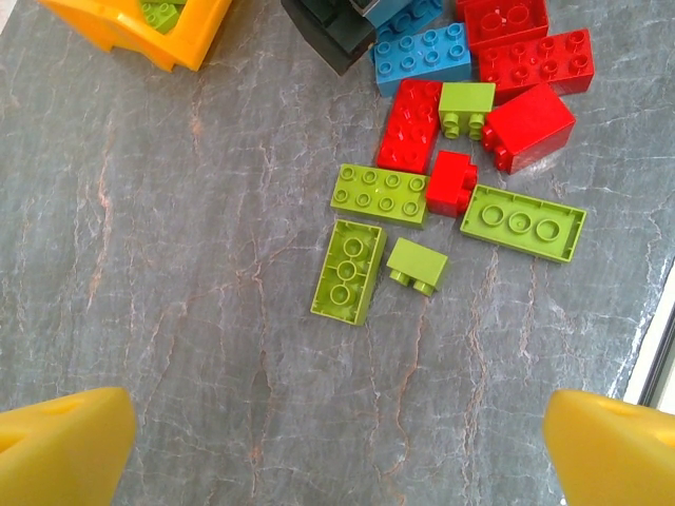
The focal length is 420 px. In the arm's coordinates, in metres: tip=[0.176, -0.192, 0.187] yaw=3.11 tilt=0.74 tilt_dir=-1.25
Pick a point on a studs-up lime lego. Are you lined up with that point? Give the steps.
Studs-up lime lego: at (390, 195)
Where the gripper would land, going straight down: (427, 370)
Gap right in the image ≈ -0.015 m
Gap up in the image ≈ 0.111 m
Image right, in the arm's axes = (cos(yaw), sin(yaw)) = (cos(3.11), sin(3.11)) = (-1.000, 0.032)
Image up, in the arm's axes = (-sin(yaw), cos(yaw)) = (-0.032, -1.000)
Move = gap right × image right + gap up × image up = -0.015 × (-1.000, 0.032) + 0.111 × (-0.032, -1.000) = (0.011, -0.111) m
Target = tip + move = (0.176, -0.192) + (0.011, -0.111) = (0.187, -0.303) m
Distance to move = √(0.011² + (-0.111)²) = 0.112 m
Lined up (within 0.02 m)? 0.112 ≥ 0.02, so no
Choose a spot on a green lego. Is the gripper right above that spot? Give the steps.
Green lego: at (538, 227)
Where the gripper would land, going straight down: (427, 370)
Gap right in the image ≈ 0.071 m
Gap up in the image ≈ 0.082 m
Image right, in the arm's axes = (cos(yaw), sin(yaw)) = (cos(3.11), sin(3.11)) = (-1.000, 0.032)
Image up, in the arm's axes = (-sin(yaw), cos(yaw)) = (-0.032, -1.000)
Move = gap right × image right + gap up × image up = 0.071 × (-1.000, 0.032) + 0.082 × (-0.032, -1.000) = (-0.074, -0.080) m
Target = tip + move = (0.176, -0.192) + (-0.074, -0.080) = (0.102, -0.272) m
Distance to move = √((-0.074)² + (-0.080)²) = 0.109 m
Lined up (within 0.02 m)? 0.109 ≥ 0.02, so no
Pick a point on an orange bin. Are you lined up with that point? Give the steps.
Orange bin: at (111, 23)
Where the gripper would land, going straight down: (427, 370)
Gap right in the image ≈ -0.217 m
Gap up in the image ≈ 0.260 m
Image right, in the arm's axes = (cos(yaw), sin(yaw)) = (cos(3.11), sin(3.11)) = (-1.000, 0.032)
Image up, in the arm's axes = (-sin(yaw), cos(yaw)) = (-0.032, -1.000)
Move = gap right × image right + gap up × image up = -0.217 × (-1.000, 0.032) + 0.260 × (-0.032, -1.000) = (0.209, -0.267) m
Target = tip + move = (0.176, -0.192) + (0.209, -0.267) = (0.385, -0.459) m
Distance to move = √(0.209² + (-0.267)²) = 0.339 m
Lined up (within 0.02 m)? 0.339 ≥ 0.02, so no
